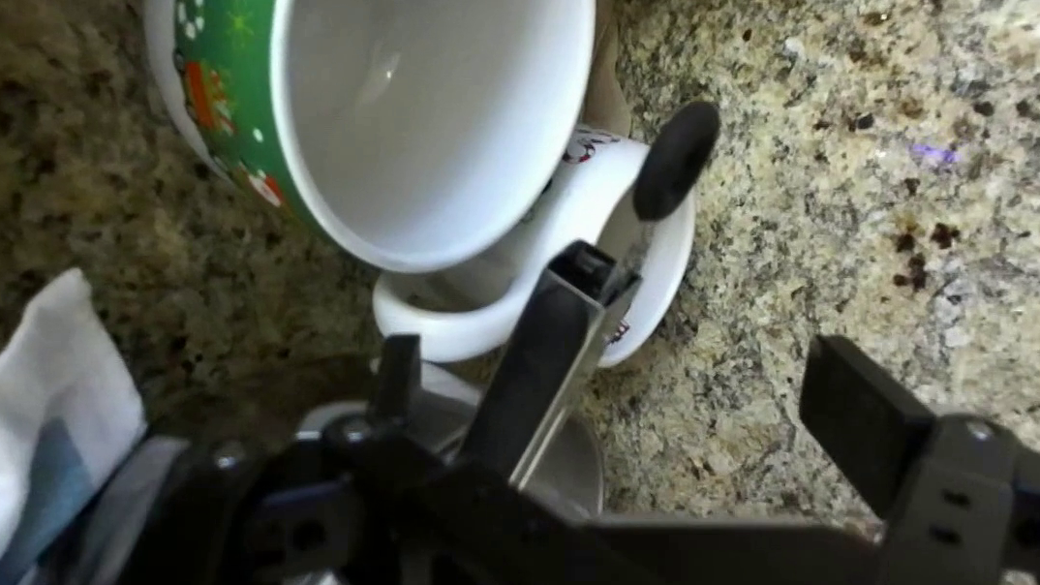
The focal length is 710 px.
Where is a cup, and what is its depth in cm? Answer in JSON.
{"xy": [370, 54], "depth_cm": 25.3}
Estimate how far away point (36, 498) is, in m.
0.184
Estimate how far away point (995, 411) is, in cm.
28.1
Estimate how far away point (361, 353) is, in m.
0.317
